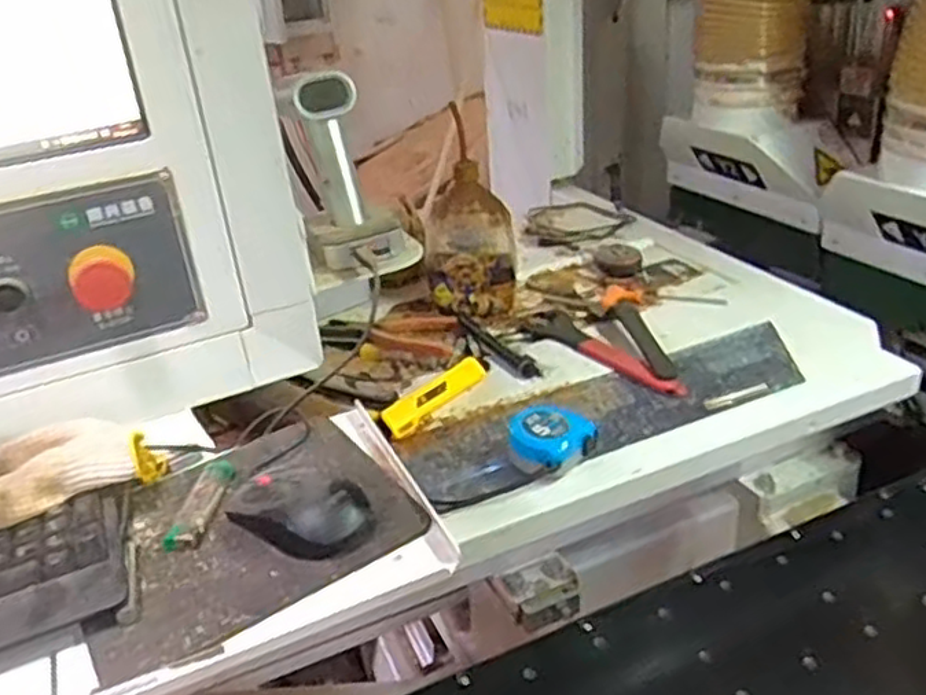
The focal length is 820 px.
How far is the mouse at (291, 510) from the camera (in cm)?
56.2
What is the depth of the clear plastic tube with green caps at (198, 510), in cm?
59.4
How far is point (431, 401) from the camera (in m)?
0.848
